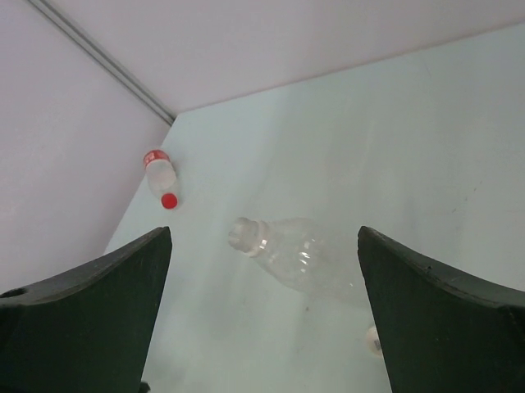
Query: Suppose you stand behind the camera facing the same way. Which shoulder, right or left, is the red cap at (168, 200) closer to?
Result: left
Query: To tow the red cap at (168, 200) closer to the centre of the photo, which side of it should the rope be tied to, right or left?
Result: right
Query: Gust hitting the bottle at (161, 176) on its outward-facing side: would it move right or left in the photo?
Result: right
